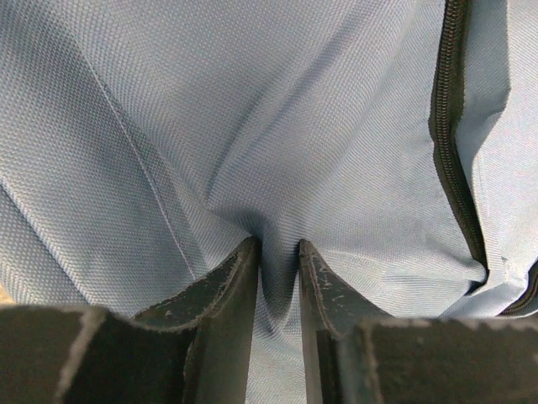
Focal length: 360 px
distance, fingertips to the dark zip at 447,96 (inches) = 4
